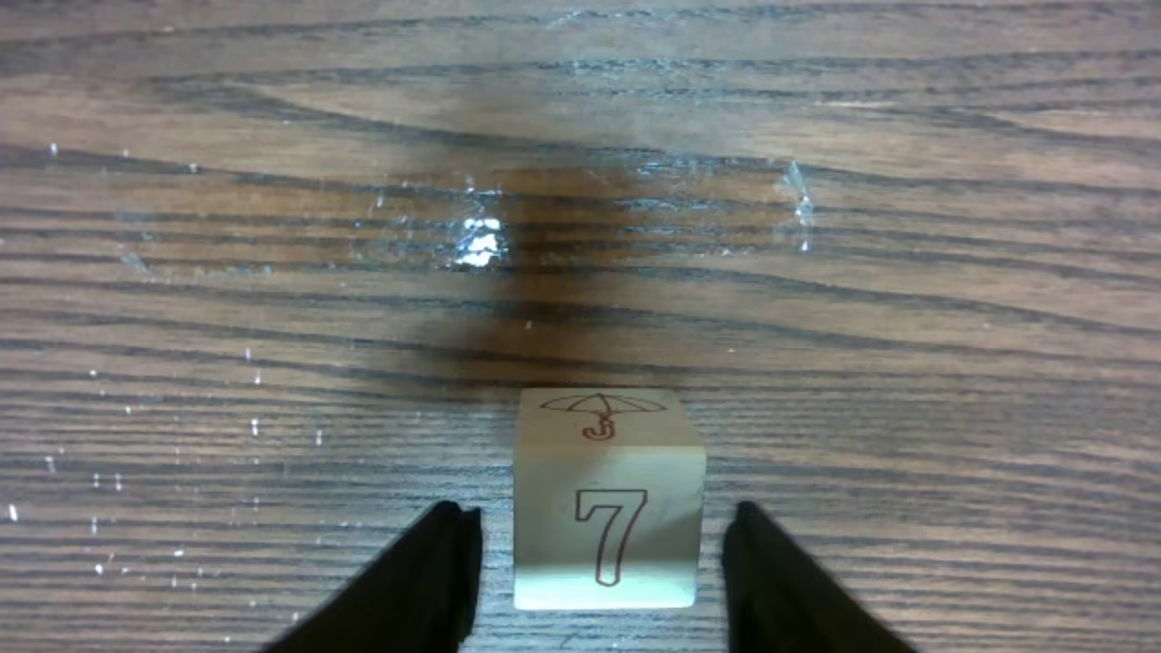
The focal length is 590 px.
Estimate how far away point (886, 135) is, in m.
0.112
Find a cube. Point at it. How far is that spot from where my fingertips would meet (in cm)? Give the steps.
Where the fingertips would meet: pixel (576, 536), depth ≈ 9.5 cm
Cube: pixel (610, 450), depth ≈ 9.2 cm
Ahead = object depth - fingertip depth = 9.2 - 9.5 = -0.3 cm
Right of the fingertips ≈ 0.5 cm
Down from the fingertips ≈ -1.5 cm
Straight-line distance = √(ahead² + right² + down²) = √((-0.3)² + 0.5² + (-1.5)²) = 1.6 cm
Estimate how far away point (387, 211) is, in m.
0.111
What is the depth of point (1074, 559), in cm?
13.4
